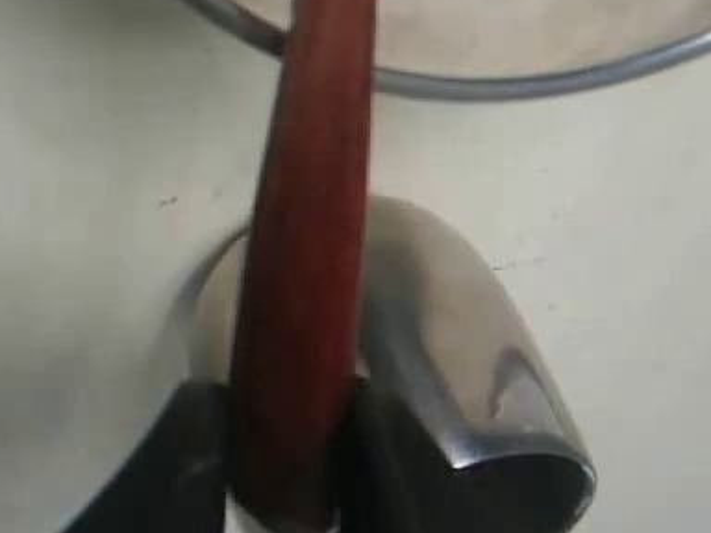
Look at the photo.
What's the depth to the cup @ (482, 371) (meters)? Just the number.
0.175
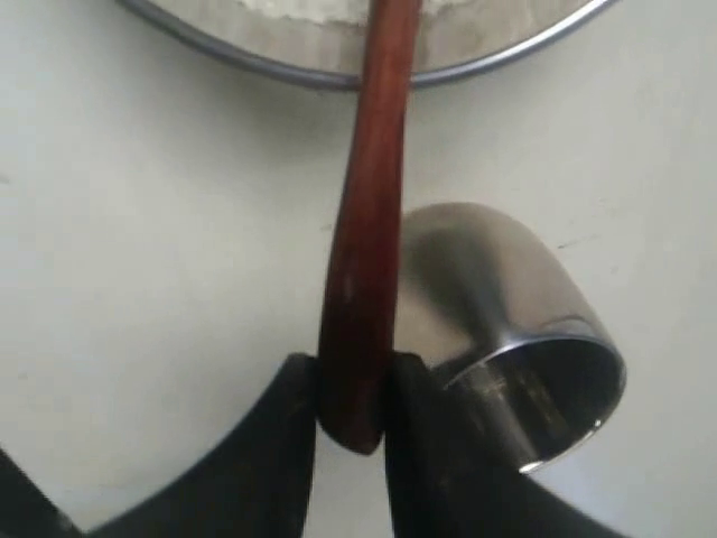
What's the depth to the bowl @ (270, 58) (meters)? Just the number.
0.099
